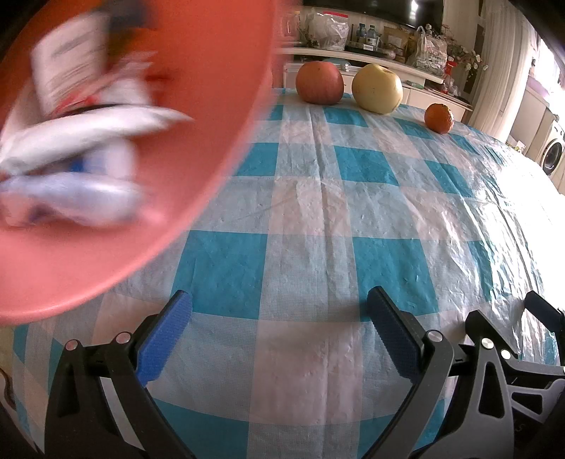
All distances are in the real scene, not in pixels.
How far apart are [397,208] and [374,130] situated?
13.5 centimetres

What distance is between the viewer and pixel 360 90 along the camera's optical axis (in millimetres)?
249

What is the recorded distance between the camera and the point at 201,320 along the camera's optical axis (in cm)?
10.6

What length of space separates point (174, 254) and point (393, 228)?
0.15 meters

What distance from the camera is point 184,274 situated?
0.12m

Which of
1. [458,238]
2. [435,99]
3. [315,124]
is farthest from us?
[435,99]

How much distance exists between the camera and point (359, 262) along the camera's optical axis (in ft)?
0.41

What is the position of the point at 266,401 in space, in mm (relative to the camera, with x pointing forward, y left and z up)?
(81, 6, -83)

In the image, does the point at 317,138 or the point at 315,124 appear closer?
the point at 317,138

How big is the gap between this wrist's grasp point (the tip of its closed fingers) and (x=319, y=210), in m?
0.06

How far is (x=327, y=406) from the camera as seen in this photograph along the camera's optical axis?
3.07 inches

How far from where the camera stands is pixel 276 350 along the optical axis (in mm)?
98

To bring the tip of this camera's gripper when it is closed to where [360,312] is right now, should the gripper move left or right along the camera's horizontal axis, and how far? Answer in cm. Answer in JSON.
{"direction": "right", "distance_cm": 4.5}

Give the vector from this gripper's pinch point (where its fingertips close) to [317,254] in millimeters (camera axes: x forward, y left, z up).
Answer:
(0, -24, 20)

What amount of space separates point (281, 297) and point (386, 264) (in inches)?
2.72

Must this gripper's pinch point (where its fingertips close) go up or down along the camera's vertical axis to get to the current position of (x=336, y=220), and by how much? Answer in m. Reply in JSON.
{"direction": "up", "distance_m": 0.042}

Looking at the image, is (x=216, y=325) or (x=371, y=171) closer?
(x=216, y=325)

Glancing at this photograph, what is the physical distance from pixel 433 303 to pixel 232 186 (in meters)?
0.17

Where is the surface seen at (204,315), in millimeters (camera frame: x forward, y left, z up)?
(108, 41, -47)

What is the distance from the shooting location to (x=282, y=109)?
0.27m

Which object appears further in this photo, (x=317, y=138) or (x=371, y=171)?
(x=317, y=138)

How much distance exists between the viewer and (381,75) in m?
0.22

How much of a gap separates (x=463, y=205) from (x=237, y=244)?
0.704ft

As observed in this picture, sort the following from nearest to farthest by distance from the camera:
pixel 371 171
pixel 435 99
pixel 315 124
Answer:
1. pixel 371 171
2. pixel 315 124
3. pixel 435 99

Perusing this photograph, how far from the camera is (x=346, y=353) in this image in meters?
0.10

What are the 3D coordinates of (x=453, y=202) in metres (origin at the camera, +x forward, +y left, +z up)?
(0.159, -0.169, 0.027)

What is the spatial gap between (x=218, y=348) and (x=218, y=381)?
0.73 inches
